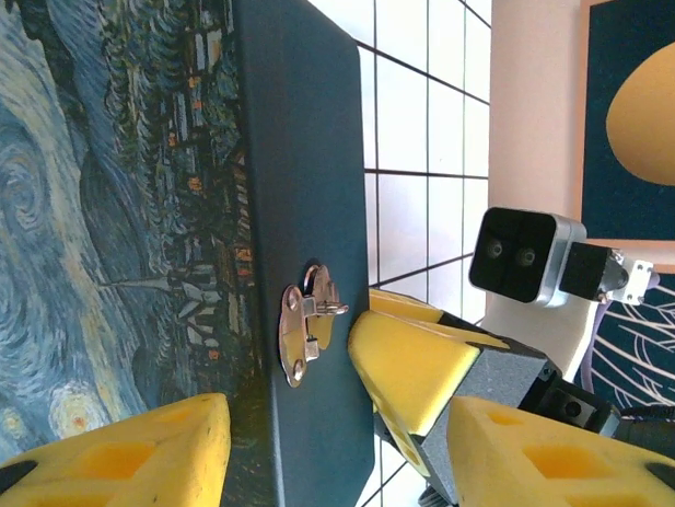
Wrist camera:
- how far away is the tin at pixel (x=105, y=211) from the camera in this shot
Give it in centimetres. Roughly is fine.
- Approximately 10 centimetres.
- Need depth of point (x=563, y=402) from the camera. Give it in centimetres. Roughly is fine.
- Approximately 17 centimetres.
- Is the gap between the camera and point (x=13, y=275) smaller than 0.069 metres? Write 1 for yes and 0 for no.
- 0
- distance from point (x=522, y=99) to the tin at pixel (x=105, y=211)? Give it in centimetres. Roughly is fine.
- Approximately 65 centimetres.
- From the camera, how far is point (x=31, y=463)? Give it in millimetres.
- Approximately 63 millimetres.
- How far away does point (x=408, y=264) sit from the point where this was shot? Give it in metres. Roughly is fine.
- Approximately 0.43 metres.
